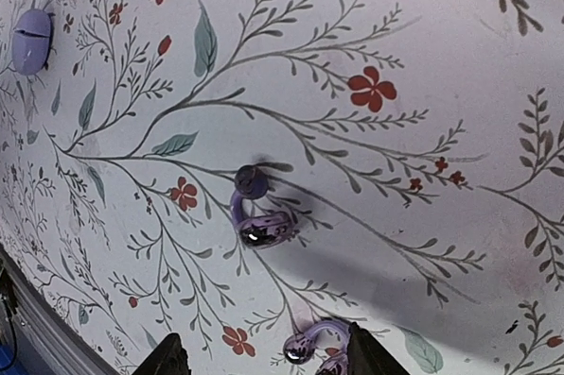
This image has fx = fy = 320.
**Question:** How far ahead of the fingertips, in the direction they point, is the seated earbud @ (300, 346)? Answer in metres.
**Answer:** 0.015 m.

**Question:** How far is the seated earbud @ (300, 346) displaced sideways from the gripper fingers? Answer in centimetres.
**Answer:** Right: 1.4 cm.

